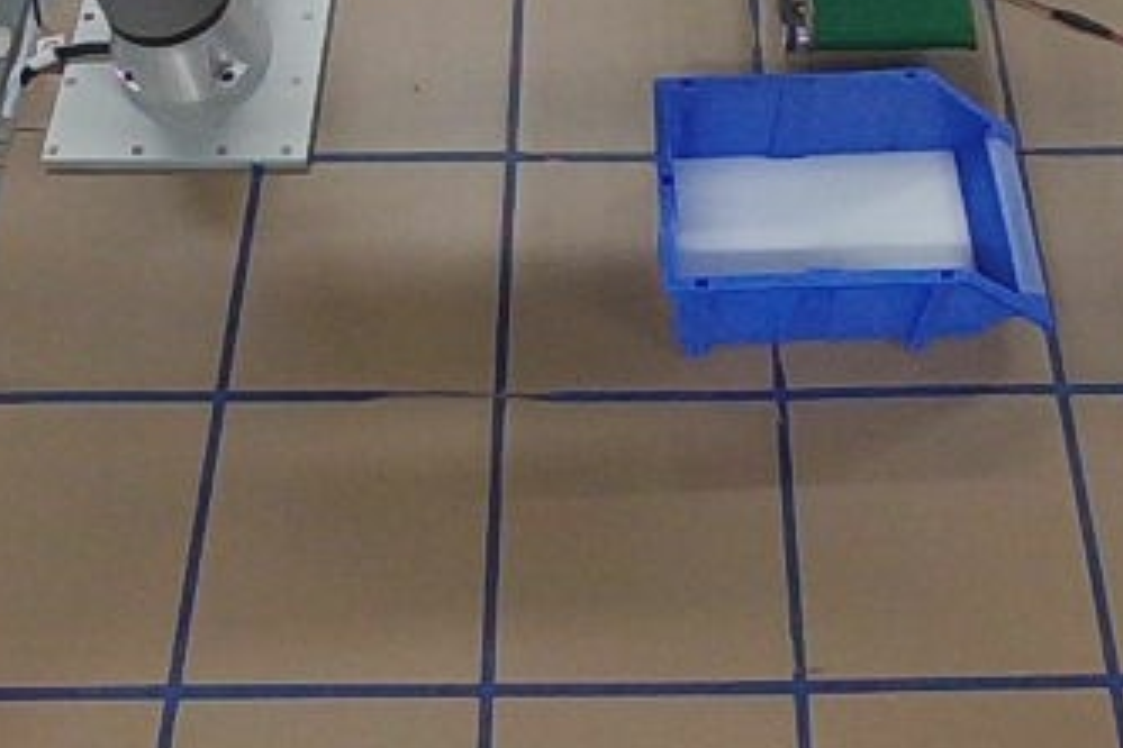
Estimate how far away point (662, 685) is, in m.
0.95
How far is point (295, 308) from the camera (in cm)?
111.0
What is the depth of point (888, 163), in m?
1.14
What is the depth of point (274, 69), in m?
1.22
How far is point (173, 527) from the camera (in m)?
1.01
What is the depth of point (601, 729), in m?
0.93
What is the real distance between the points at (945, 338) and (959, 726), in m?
0.32
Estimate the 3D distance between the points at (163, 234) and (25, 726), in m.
0.42
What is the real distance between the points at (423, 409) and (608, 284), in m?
0.20
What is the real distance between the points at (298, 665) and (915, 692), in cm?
47.1
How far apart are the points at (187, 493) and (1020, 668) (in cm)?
67.6
